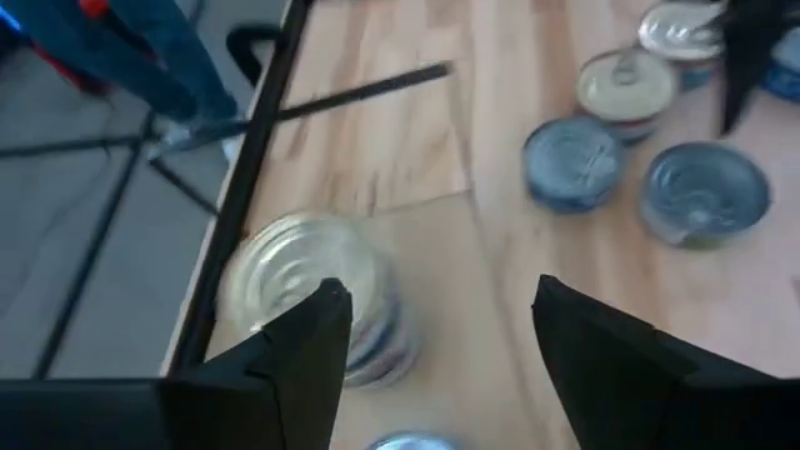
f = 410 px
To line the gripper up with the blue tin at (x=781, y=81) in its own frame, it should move 328mm right and 56mm up.
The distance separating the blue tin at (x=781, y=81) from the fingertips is 439mm.
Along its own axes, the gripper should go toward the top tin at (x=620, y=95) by 182mm right and 45mm up.
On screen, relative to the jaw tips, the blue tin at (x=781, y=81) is higher.
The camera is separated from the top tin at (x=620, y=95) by 357mm.
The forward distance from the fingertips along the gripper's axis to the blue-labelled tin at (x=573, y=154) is 259mm.
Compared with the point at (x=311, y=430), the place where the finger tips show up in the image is higher.
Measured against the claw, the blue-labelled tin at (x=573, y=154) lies right.
